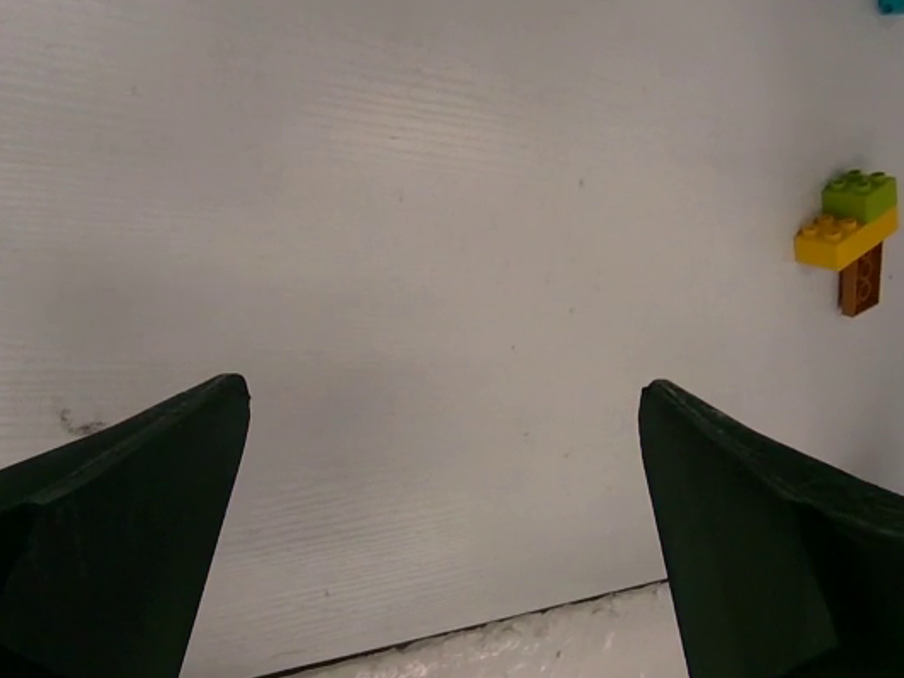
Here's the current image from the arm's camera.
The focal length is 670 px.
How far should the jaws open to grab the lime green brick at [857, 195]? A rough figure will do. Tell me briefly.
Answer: Probably around 4 centimetres.
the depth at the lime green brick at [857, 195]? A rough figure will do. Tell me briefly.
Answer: 42 centimetres from the camera.
